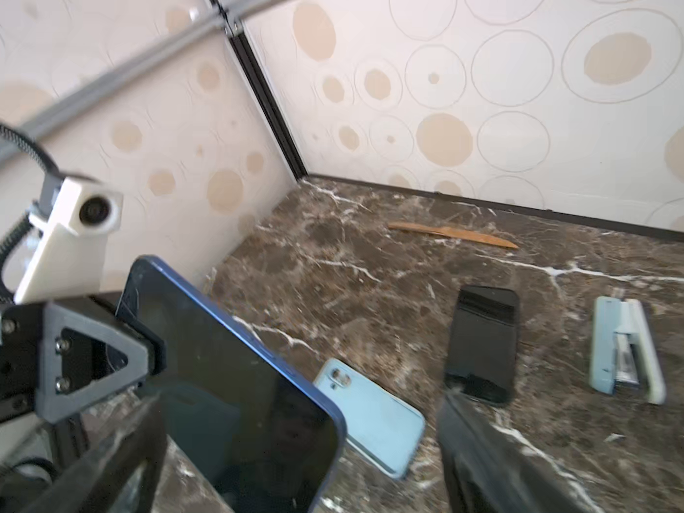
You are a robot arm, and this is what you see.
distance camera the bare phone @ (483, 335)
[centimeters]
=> 42.3 cm
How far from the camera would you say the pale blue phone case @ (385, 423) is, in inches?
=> 15.9 in
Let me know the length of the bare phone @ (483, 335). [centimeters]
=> 14.6 cm
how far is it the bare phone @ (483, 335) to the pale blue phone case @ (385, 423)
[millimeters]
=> 163 mm
